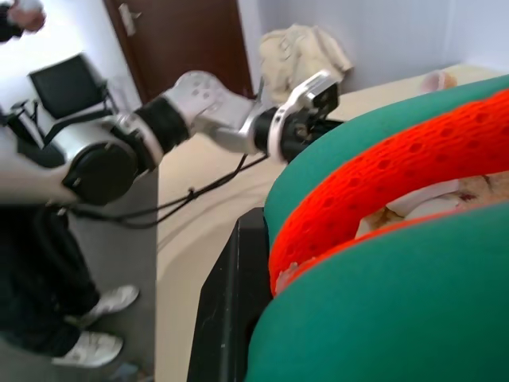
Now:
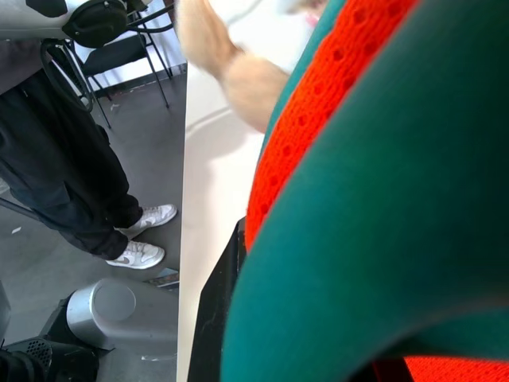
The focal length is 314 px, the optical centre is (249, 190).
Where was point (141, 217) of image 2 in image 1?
[98, 303]
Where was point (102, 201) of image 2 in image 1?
[54, 290]
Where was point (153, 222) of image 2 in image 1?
[110, 307]
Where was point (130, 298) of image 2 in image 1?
out of view
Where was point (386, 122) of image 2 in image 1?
out of view
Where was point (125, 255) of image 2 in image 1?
[75, 350]
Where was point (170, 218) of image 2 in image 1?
[131, 301]
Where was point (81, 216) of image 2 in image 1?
[26, 311]
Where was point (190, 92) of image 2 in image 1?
[161, 191]
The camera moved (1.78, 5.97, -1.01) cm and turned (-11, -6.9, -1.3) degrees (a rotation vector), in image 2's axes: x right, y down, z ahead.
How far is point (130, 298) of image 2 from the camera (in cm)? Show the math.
In image 1: out of view, so can't triangulate
Depth by eye: about 37.8 cm
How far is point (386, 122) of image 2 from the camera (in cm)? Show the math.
In image 1: out of view, so can't triangulate
Depth by eye: about 4.8 cm
